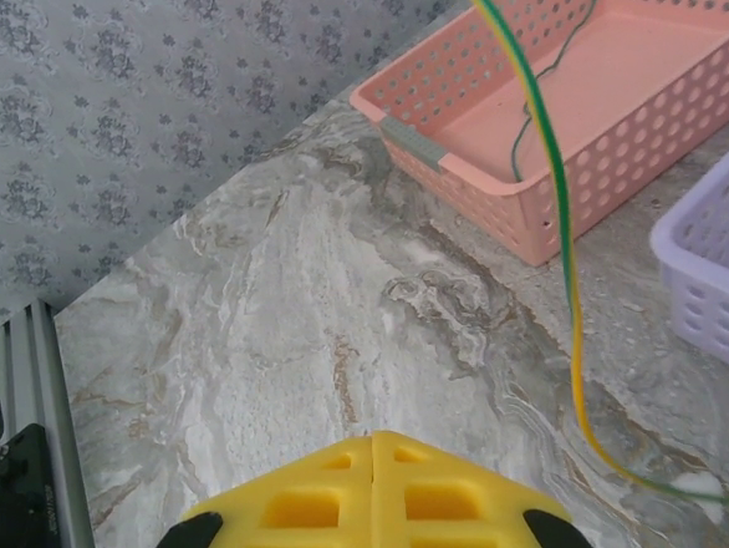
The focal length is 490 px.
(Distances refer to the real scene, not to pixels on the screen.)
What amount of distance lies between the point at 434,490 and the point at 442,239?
31.8 centimetres

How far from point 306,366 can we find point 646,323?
222 mm

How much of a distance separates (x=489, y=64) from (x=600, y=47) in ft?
0.340

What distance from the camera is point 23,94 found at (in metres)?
0.486

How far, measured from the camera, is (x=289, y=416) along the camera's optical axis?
33.3cm

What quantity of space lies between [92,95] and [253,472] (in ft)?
1.444

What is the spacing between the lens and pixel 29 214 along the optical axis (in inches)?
21.20

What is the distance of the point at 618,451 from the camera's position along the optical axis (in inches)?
9.50

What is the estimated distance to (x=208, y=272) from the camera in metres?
0.476

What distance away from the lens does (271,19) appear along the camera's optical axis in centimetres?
58.7

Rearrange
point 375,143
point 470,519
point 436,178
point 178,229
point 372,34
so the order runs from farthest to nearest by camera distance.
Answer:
point 372,34 → point 178,229 → point 375,143 → point 436,178 → point 470,519

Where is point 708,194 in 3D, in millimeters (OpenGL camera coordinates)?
(157, 36, -220)

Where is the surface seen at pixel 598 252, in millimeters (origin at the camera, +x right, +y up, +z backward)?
(154, 14, -317)

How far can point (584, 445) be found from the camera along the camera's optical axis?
0.817 ft

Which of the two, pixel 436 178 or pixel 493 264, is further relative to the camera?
pixel 436 178

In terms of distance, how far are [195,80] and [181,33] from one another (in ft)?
0.170

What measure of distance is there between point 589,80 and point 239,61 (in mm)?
396

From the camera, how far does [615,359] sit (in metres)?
0.270

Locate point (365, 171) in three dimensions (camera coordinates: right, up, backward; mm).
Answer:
(1, 101, -478)

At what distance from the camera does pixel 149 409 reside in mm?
391

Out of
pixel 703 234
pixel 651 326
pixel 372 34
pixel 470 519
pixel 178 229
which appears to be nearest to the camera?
pixel 470 519

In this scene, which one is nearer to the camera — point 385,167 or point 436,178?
point 436,178
